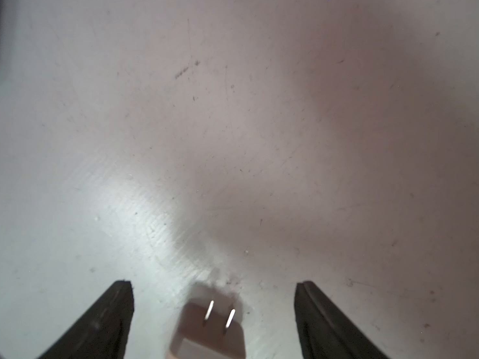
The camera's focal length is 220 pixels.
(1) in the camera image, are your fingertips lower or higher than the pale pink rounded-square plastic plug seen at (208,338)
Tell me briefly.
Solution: The fingertips are higher in the camera image.
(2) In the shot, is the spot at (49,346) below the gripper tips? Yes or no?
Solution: Yes.
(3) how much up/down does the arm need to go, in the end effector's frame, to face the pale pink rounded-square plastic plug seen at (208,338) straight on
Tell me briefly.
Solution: I'd say 4.2 cm down.
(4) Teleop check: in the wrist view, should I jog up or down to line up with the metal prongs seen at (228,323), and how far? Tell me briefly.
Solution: Looks like 5.2 cm down.
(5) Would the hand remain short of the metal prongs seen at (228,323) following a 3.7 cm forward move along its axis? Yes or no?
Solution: No.
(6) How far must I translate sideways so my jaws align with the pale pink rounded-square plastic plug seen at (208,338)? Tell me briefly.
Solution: About 0.7 cm left.
